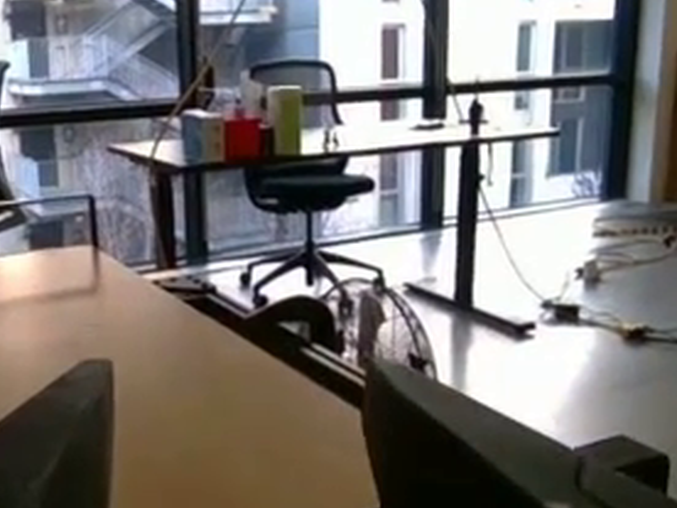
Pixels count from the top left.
Q1. In this image, which is closer: pixel (x=111, y=11) or pixel (x=555, y=364)?
A1. pixel (x=555, y=364)

Q2. When you look at this picture and think about how far things are from the camera, which would you say is nearer, pixel (x=177, y=79) or pixel (x=155, y=396)?
A2. pixel (x=155, y=396)

Q3. Judging from the image, how far is pixel (x=155, y=396) from pixel (x=457, y=361)? In centimeters, please.
A3. about 280 cm

Q4. What's nearer the camera in this picture, pixel (x=531, y=74) or pixel (x=457, y=361)?
A4. pixel (x=457, y=361)

Q5. From this vantage point, how far off is pixel (x=594, y=168)? In centimeters, please.
A5. about 538 cm

Q6. I'm wondering how far pixel (x=111, y=11) is from pixel (x=555, y=364). In centimeters, please.
A6. about 241 cm

